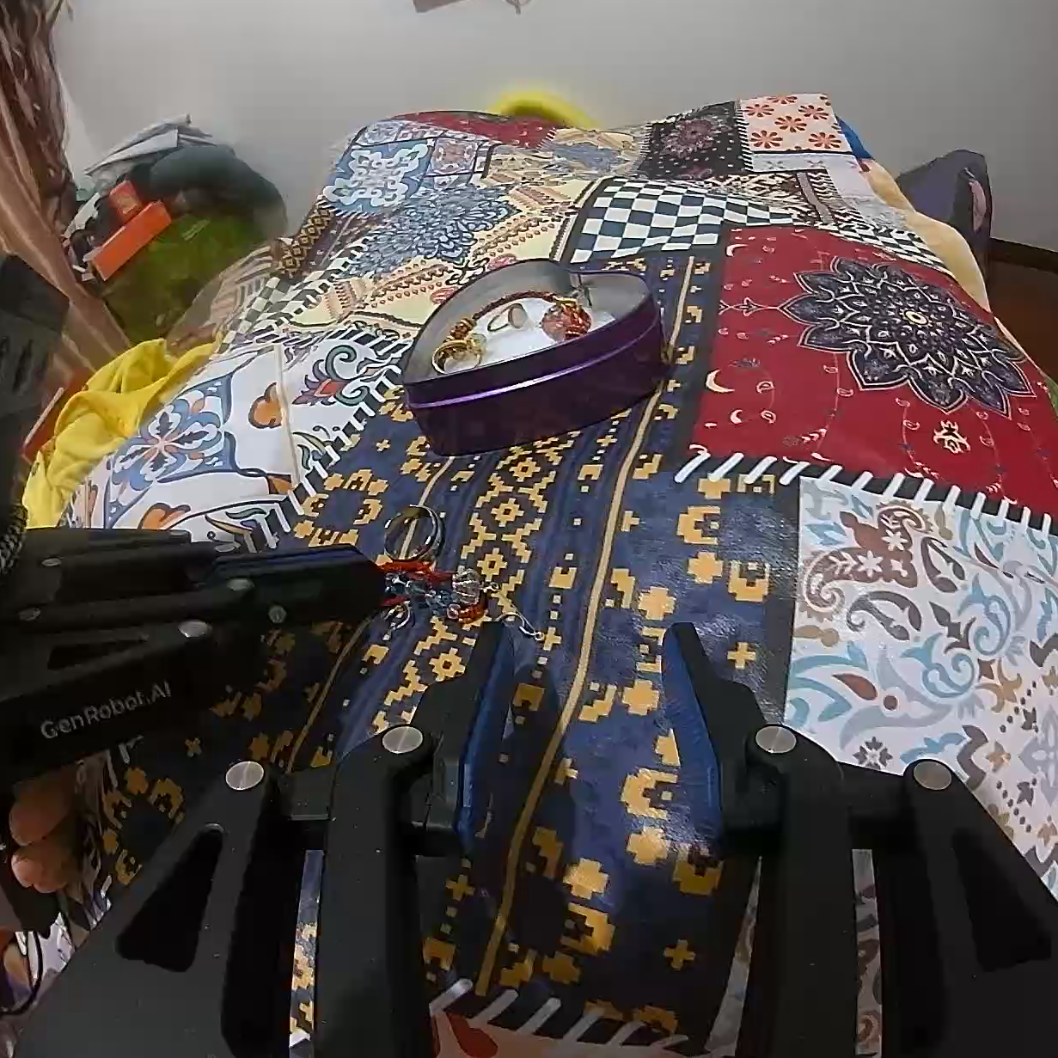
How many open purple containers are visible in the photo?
There is one open purple container.
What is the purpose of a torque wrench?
A torque wrench is used to tighten a fastener to a specified torque.
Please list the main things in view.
Black grippers, a purple tin, jewellery, a patchwork-patterned cover, yellow cloth, a hand
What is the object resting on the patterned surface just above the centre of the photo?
It is an open purple tin with jewellery inside.
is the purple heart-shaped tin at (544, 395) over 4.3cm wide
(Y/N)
Y
